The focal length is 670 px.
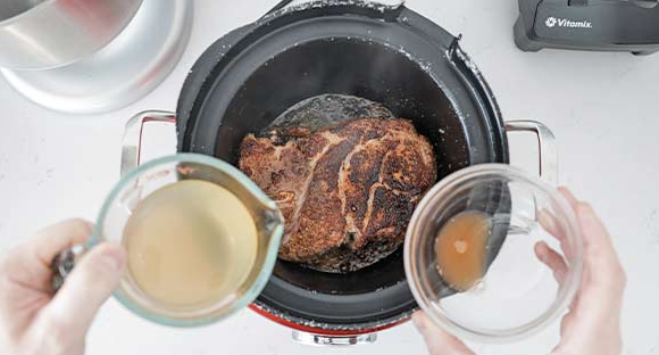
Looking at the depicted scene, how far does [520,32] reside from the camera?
33.9 inches

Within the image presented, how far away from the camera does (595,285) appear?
1.95 feet

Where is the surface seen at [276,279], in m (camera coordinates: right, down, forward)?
(-0.05, 0.10, 0.64)

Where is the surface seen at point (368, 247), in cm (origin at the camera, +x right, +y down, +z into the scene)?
(4, 8, 73)

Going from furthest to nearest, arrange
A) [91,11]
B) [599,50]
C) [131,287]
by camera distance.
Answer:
1. [599,50]
2. [91,11]
3. [131,287]

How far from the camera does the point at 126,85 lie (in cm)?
85

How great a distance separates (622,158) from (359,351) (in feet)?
1.43

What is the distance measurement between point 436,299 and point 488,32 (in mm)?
436

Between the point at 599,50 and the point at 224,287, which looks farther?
the point at 599,50

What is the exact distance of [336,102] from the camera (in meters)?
0.79

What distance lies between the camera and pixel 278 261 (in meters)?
0.70

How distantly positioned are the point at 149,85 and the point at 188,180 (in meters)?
0.31

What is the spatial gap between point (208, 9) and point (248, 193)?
40cm

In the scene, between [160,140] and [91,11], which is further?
[160,140]

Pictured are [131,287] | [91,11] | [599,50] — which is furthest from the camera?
[599,50]

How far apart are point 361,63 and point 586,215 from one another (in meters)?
0.28

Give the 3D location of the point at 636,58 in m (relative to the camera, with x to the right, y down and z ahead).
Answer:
(0.42, -0.16, 0.91)

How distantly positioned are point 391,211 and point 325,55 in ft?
0.59

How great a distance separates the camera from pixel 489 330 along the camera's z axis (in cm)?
62

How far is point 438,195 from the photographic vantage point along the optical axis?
0.63 m

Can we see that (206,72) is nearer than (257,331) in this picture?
Yes

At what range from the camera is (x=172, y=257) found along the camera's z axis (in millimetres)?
588

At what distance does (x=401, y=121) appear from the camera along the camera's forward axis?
2.46 feet
